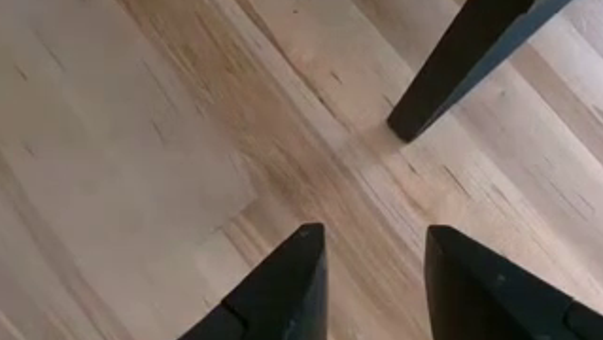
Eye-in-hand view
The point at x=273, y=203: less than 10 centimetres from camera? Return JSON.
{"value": false}
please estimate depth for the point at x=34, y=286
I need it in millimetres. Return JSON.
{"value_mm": 246}
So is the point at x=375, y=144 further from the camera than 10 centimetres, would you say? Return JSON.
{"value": true}
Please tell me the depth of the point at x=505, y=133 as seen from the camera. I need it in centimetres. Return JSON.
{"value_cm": 28.9}
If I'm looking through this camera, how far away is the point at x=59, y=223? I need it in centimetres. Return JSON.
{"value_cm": 25.3}
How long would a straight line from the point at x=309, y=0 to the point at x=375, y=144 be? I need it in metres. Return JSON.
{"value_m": 0.078}
